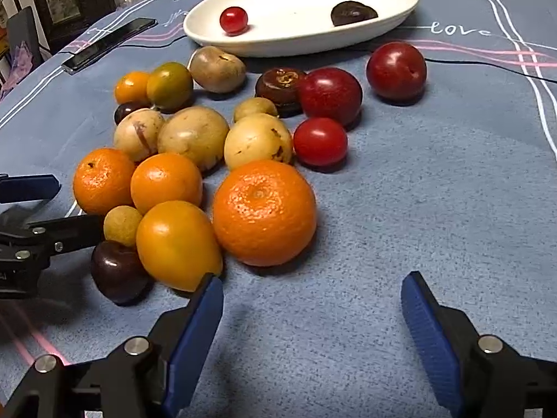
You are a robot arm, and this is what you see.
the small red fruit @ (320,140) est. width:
1.1 inches
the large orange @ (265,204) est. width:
1.7 inches
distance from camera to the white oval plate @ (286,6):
14.4 inches
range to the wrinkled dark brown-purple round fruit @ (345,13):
11.0 inches
